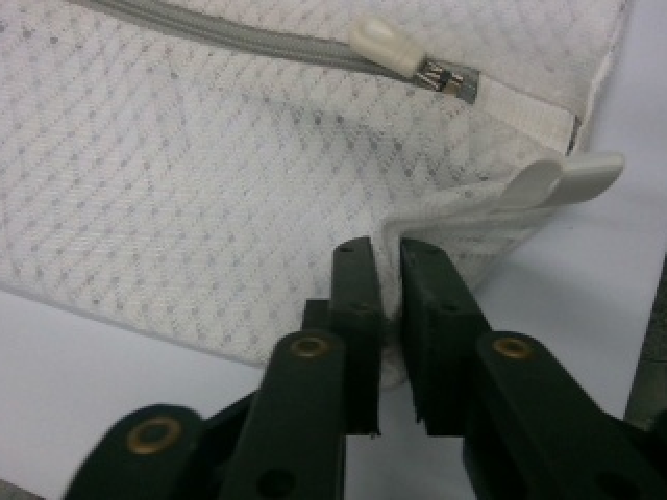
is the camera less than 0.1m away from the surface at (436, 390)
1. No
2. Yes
2.

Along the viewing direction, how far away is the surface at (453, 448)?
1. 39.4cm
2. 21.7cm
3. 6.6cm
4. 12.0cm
4.

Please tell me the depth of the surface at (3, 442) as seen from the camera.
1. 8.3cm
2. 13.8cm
2.

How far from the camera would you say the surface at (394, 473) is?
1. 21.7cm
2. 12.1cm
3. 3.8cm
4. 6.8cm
2.

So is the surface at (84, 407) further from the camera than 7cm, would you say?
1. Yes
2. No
1.

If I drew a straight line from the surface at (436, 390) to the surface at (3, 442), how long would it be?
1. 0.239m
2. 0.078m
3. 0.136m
3.

